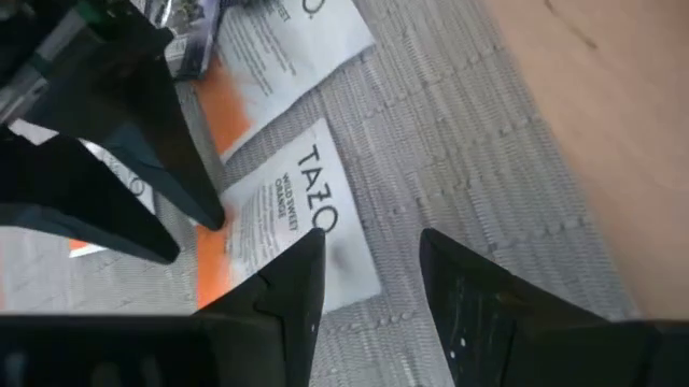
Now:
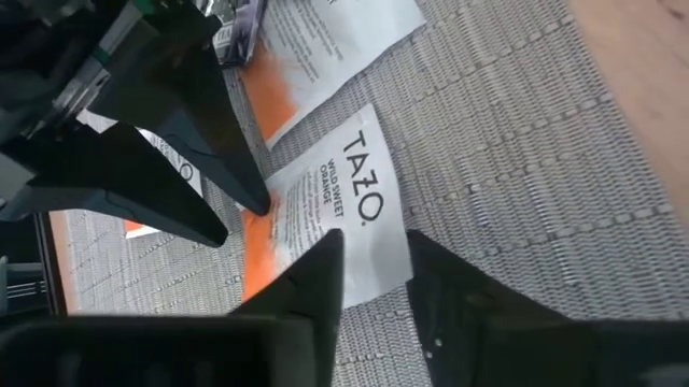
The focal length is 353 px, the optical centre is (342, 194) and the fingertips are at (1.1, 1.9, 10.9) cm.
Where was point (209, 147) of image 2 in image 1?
[160, 161]
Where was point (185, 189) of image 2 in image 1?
[135, 205]
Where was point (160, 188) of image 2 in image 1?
[106, 203]
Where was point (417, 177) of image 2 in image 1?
[368, 192]
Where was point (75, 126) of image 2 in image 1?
[8, 136]
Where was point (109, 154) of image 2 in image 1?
[47, 167]
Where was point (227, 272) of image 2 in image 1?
[179, 290]
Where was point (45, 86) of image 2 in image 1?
out of view
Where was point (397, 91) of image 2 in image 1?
[349, 108]
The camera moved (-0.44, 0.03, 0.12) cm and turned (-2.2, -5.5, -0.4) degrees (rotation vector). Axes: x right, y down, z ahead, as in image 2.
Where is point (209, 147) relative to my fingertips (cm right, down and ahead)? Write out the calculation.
In image 1: (160, 161)
Lens distortion: small
Without the rotation = (160, 161) rotated by (2.2, 5.5, 0.4) degrees = (201, 148)
Shift in x = 201 - 209 = -8 px, too small to triangulate
Depth ≈ 13.1 cm
Right of the camera = (x - centre x) · depth / focal length = (209 - 342) · 13.1 / 353 = -4.9 cm
Down from the camera = (y - centre y) · depth / focal length = (147 - 194) · 13.1 / 353 = -1.7 cm
Offset = (right, down, depth) - fingertips = (-4.9, -1.7, 13.1) - (1.1, 1.9, 10.9) = (-6.0, -3.6, 2.2) cm
Between the fingers? no
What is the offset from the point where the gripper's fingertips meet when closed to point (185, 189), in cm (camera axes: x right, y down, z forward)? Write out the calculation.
In image 1: (135, 205)
Lens distortion: small
Without the rotation = (135, 205) rotated by (2.2, 5.5, 0.4) degrees = (178, 190)
Shift in x = 178 - 185 = -7 px, too small to triangulate
Depth ≈ 15.8 cm
Right of the camera = (x - centre x) · depth / focal length = (185 - 342) · 15.8 / 353 = -7.0 cm
Down from the camera = (y - centre y) · depth / focal length = (189 - 194) · 15.8 / 353 = -0.2 cm
Offset = (right, down, depth) - fingertips = (-7.0, -0.2, 15.8) - (1.1, 1.9, 10.9) = (-8.1, -2.1, 4.9) cm
Between the fingers? no
